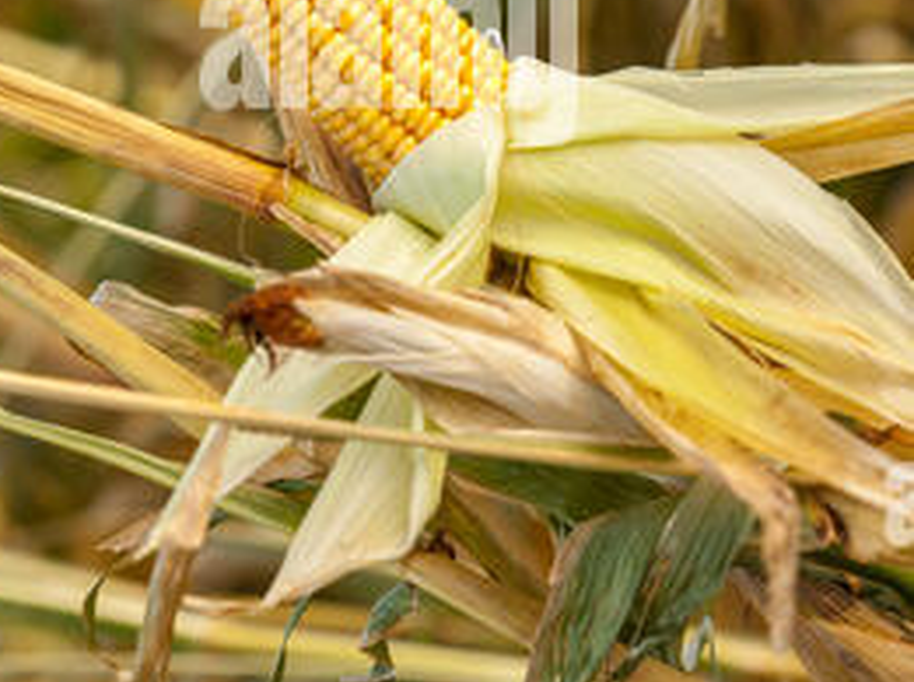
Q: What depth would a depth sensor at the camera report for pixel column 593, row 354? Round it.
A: 74 cm.
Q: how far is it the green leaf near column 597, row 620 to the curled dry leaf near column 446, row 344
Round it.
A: 10 cm.
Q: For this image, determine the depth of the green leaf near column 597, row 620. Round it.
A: 77 cm.
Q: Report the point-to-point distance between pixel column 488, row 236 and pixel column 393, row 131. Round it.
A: 4 cm.
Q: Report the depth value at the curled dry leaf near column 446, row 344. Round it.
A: 73 cm.
